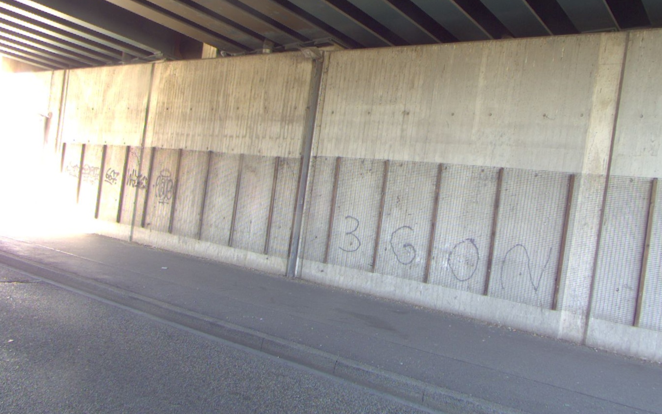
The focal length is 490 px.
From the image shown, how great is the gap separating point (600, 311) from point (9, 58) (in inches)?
758

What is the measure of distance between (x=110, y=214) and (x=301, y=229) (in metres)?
6.49

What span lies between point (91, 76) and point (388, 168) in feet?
33.9

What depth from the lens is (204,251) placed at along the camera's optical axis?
451 inches

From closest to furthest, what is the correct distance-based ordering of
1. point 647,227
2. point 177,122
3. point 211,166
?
point 647,227, point 211,166, point 177,122

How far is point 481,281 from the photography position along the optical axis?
25.5ft

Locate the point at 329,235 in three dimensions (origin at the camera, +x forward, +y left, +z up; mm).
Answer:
(9478, 15, -545)

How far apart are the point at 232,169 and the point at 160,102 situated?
10.6 feet

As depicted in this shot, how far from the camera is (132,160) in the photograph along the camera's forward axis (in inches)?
523

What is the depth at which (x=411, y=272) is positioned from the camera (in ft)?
27.8

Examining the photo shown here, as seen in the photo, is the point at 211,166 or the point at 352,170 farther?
the point at 211,166

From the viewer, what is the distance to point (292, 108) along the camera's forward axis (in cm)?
1033

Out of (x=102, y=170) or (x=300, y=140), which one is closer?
(x=300, y=140)

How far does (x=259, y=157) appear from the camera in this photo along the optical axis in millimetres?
10744

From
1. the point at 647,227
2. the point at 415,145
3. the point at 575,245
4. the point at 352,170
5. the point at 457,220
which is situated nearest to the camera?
the point at 647,227

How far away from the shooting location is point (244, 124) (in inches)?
436

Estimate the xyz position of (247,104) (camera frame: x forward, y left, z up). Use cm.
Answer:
(1109, 185, 219)

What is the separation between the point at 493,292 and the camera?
7662 mm

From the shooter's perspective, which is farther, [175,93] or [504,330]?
[175,93]

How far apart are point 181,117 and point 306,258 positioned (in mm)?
5113

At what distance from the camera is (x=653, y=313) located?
6.41m

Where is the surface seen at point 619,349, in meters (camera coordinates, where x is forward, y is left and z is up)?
(6.60, -4.08, -1.93)

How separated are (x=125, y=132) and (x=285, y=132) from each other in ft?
18.5
